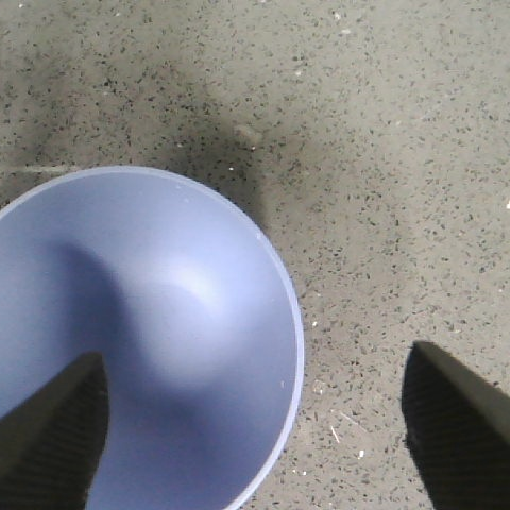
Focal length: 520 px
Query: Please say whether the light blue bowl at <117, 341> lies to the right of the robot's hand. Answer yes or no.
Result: no
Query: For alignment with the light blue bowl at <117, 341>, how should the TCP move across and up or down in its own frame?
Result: 0.071 m to the left, 0.070 m down
